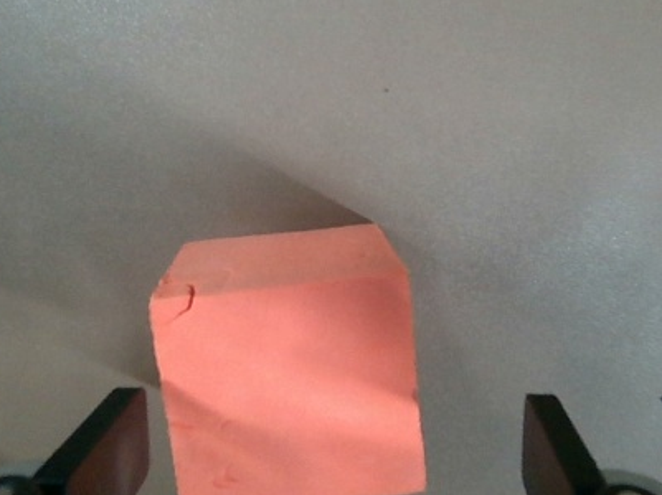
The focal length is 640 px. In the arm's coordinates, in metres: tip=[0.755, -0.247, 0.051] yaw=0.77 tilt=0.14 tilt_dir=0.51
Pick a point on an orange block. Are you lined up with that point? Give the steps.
Orange block: at (284, 342)
Going straight down, the gripper lands at: (336, 426)
Error right in the picture ≈ -0.012 m
Error up in the picture ≈ 0.027 m
Picture right, in the arm's axes = (cos(yaw), sin(yaw)) = (cos(0.77), sin(0.77)) = (0.718, 0.696)
Picture up, in the arm's axes = (-sin(yaw), cos(yaw)) = (-0.696, 0.718)
Move = error right * picture right + error up * picture up = -0.012 * (0.718, 0.696) + 0.027 * (-0.696, 0.718) = (-0.027, 0.011) m
New position = tip + move = (0.755, -0.247) + (-0.027, 0.011) = (0.728, -0.236) m
Distance to move = sqrt((-0.027)^2 + 0.011^2) = 0.029 m
Lined up (within 0.02 m)? 0.029 >= 0.02, so no
